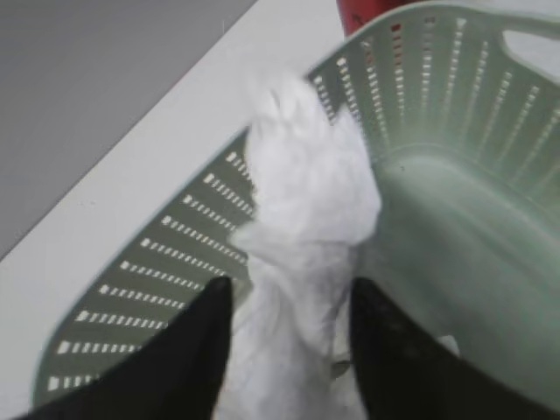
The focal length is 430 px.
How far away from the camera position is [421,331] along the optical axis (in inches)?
3.51

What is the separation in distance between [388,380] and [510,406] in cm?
2.4

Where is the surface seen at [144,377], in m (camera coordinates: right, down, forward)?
(-0.023, 0.030, 0.073)

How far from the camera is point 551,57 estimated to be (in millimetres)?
256

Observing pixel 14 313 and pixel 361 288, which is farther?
pixel 14 313

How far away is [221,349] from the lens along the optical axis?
4.22 inches

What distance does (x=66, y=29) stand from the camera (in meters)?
0.308

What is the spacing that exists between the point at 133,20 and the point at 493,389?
344 mm

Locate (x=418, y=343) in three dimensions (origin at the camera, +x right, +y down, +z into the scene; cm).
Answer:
(2.7, 2.9, 8.4)

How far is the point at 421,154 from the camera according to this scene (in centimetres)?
25.5

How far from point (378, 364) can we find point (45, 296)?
0.349m

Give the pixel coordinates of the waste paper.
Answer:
(306, 192)

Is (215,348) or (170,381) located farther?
(215,348)

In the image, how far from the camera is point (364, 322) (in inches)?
4.03

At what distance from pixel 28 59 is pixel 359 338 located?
307mm

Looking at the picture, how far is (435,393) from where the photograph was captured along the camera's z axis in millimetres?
68

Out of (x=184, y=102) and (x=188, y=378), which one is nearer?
(x=188, y=378)

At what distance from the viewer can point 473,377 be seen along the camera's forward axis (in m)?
0.072
